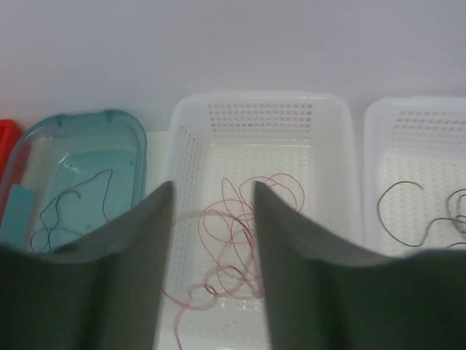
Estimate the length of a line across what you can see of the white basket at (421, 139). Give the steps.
Actual size ≈ 20.1 cm
Opposite edges: (420, 98), (420, 238)
Size in the image = 238 - 98 = 140 px
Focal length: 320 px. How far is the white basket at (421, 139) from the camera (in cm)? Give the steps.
Distance = focal length · actual size / size in the image = 320 · 20.1 / 140 = 45.9 cm
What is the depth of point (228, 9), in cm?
37.2
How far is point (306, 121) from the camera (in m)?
0.517
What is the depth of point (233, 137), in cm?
57.2
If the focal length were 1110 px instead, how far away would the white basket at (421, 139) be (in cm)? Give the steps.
Distance = focal length · actual size / size in the image = 1110 · 20.1 / 140 = 159.4 cm
